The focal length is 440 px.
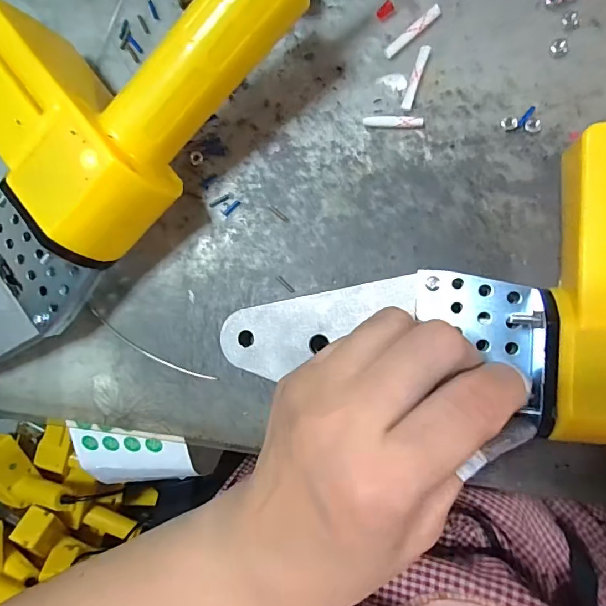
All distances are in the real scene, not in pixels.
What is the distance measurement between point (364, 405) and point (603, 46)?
0.199 metres

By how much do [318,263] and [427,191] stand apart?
62 millimetres

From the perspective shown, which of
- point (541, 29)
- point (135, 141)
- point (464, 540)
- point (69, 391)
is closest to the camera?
point (135, 141)

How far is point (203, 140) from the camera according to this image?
9.04 inches

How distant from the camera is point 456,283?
18.2 centimetres

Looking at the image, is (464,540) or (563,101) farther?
(464,540)

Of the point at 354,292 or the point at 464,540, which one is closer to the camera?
the point at 354,292

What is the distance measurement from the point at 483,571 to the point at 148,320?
221mm

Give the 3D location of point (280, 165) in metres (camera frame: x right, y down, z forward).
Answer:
(-0.011, -0.070, 0.223)

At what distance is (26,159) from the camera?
0.185m

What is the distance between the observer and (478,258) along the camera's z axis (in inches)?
8.12

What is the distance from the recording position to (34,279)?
0.216m

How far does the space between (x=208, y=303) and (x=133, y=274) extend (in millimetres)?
45

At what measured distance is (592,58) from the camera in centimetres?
20.0

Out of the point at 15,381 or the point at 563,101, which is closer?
the point at 563,101

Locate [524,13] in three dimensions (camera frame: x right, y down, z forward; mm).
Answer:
(103, -135, 206)

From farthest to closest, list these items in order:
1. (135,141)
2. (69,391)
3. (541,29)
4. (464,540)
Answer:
1. (464,540)
2. (69,391)
3. (541,29)
4. (135,141)

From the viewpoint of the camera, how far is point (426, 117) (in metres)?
0.211

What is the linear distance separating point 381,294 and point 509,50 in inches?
5.21

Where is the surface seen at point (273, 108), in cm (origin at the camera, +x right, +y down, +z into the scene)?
(-1.5, -9.9, 22.4)

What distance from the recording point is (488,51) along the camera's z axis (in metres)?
0.208

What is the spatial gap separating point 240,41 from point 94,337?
0.535 feet

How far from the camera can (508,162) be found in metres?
0.204
